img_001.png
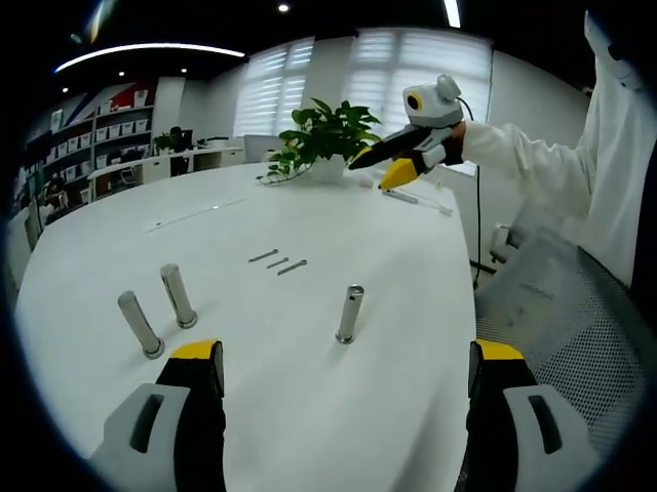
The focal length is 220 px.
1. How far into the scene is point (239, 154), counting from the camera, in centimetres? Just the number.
270.3
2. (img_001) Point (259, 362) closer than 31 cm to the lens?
yes
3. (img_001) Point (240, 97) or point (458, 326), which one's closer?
point (458, 326)
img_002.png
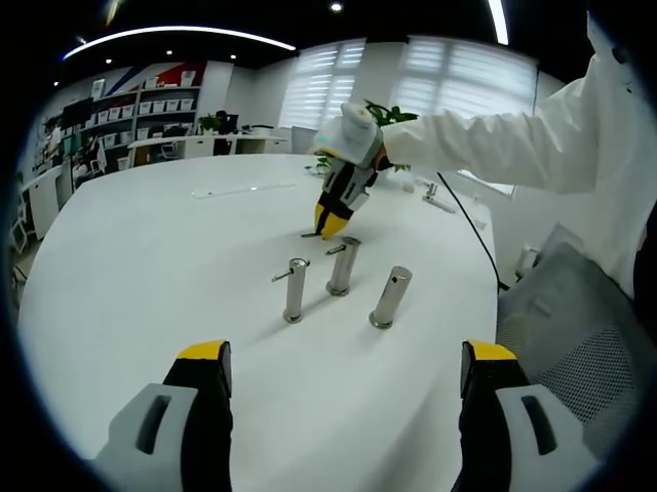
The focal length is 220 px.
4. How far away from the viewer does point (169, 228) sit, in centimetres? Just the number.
26.7
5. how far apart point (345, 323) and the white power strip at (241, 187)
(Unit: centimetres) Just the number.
45.5
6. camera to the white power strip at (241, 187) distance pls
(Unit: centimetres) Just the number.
49.8
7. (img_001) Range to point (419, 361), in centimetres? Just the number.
18.8
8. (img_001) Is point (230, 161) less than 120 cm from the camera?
no
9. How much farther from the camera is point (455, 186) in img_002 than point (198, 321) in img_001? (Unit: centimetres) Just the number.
187.5
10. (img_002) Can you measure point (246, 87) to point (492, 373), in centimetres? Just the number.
610.9
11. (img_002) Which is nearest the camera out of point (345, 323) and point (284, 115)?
point (345, 323)
